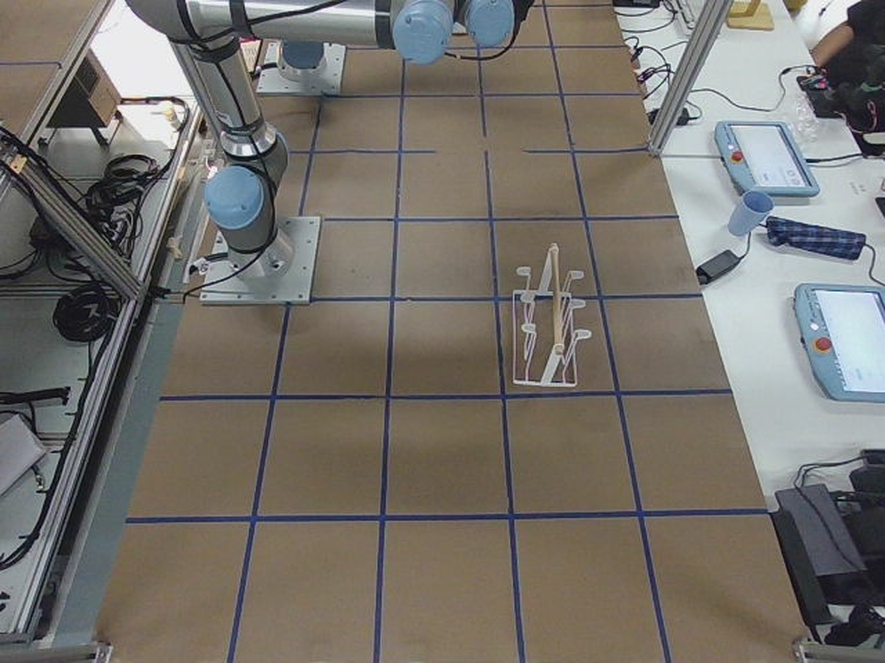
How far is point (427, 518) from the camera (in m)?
0.944
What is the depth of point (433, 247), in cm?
125.8
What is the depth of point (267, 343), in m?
1.126
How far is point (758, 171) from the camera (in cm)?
143.9
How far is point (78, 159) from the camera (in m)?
2.322
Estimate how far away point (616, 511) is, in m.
0.946
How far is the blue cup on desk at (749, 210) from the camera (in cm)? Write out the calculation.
Actual size ≈ 12.9 cm
Opposite edges: (733, 230), (765, 190)
Size in the image = √((765 − 733)² + (230 − 190)²) = 51 px
Focal length ≈ 510 px
Depth = focal length × actual size / size in the image = 510 × 12.9 / 51 = 129.0 cm
